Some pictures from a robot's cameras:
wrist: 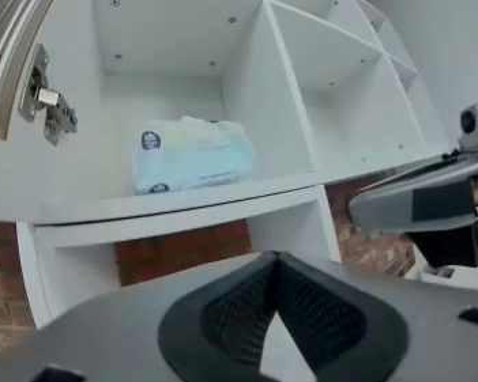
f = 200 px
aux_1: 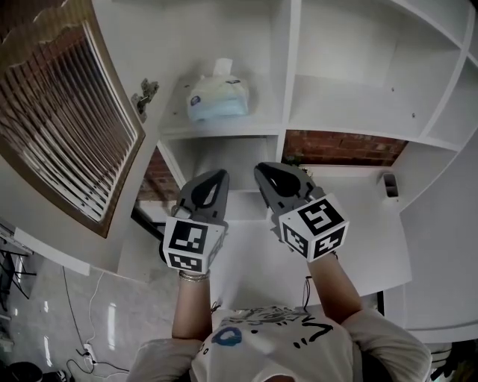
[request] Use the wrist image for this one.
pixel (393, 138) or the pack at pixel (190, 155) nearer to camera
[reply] Of the pack at pixel (190, 155) and pixel (393, 138), the one nearer the lens is the pack at pixel (190, 155).
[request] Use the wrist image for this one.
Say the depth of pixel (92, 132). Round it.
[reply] Pixel (92, 132) lies at roughly 0.31 m from the camera.
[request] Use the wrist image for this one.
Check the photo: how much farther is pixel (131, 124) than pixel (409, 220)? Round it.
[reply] Subtracting the depth of pixel (409, 220) from that of pixel (131, 124) gives 0.30 m.
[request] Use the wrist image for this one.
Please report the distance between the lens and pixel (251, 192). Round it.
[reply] The z-distance from the camera to pixel (251, 192) is 0.20 m.
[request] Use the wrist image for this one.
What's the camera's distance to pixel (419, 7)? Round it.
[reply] Measured from the camera, pixel (419, 7) is 0.54 m away.
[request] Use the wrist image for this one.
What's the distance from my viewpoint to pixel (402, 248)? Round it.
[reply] In camera coordinates, pixel (402, 248) has a depth of 0.75 m.
